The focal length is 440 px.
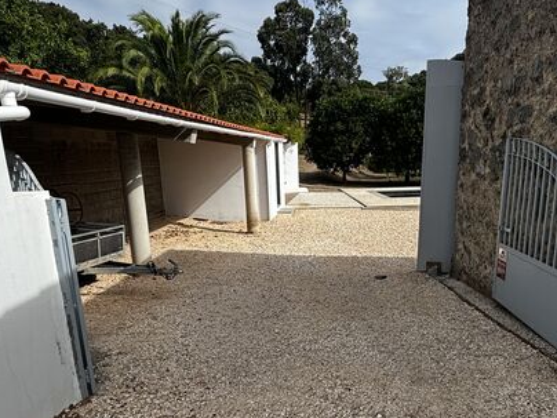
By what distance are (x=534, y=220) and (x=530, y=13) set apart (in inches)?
81.5

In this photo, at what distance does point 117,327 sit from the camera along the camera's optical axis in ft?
16.3

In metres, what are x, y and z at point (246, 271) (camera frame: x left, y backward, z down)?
(0.52, -7.32, 1.07)

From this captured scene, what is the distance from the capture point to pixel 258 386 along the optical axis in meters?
3.46

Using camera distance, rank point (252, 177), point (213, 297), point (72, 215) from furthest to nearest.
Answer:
point (252, 177), point (72, 215), point (213, 297)

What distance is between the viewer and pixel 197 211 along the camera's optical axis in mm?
12079

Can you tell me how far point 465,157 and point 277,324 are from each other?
3.57m

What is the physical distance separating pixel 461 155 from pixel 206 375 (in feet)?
15.4

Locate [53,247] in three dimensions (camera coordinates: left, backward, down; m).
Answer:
(1.53, -3.15, 0.29)

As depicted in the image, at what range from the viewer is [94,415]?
314 centimetres

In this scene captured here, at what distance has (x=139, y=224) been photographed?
7612 mm

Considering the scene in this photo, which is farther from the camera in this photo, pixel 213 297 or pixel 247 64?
pixel 247 64

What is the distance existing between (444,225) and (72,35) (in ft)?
109

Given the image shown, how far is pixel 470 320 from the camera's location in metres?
4.64

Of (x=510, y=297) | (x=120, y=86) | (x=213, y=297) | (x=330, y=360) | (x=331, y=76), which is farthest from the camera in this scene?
(x=331, y=76)

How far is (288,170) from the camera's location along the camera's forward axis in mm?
18088

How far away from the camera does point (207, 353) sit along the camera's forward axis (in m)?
4.16

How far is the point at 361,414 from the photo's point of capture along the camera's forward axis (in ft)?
9.69

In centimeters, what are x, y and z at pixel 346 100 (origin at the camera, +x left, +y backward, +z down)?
(-352, -2286, -529)

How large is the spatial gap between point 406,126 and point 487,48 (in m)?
16.8

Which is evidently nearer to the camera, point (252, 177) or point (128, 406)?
point (128, 406)

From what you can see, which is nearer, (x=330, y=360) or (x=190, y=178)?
(x=330, y=360)

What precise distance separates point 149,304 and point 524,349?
14.6ft
